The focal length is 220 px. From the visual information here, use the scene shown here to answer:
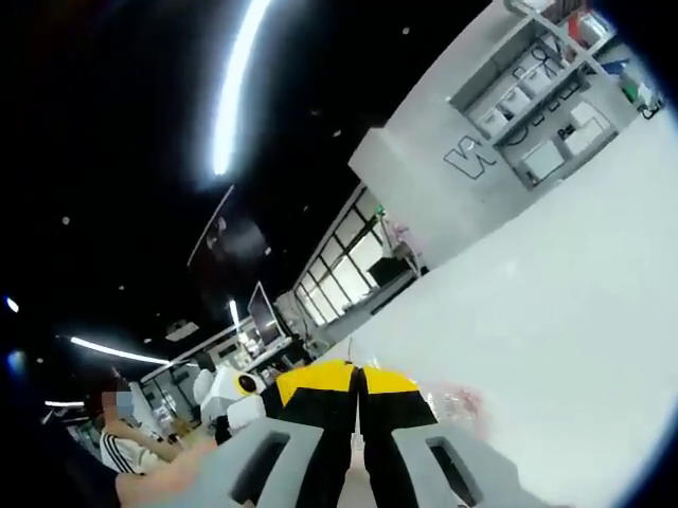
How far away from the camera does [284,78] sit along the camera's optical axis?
160.0 cm

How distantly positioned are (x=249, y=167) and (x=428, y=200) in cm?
227.4

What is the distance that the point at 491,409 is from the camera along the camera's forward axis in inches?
4.57

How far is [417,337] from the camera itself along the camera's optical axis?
0.39 meters

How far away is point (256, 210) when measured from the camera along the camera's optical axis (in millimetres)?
3129

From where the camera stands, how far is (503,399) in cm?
11.5

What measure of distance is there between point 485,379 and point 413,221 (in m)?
2.78

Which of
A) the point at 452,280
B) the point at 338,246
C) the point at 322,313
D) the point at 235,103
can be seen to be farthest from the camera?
the point at 322,313

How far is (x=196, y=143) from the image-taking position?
157.7 cm

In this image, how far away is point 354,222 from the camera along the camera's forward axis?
4420 mm

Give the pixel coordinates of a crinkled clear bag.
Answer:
[461,402]

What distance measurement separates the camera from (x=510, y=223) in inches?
28.94

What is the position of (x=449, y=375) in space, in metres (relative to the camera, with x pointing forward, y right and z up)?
(0.203, 0.102, -0.117)

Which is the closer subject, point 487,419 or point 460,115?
point 487,419

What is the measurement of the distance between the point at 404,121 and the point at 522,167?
5.147ft

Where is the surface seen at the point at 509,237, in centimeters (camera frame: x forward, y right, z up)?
(56.6, 47.6, 8.5)

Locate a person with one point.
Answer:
[127,446]

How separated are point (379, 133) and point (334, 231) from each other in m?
2.59

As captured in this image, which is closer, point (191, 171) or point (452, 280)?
point (452, 280)
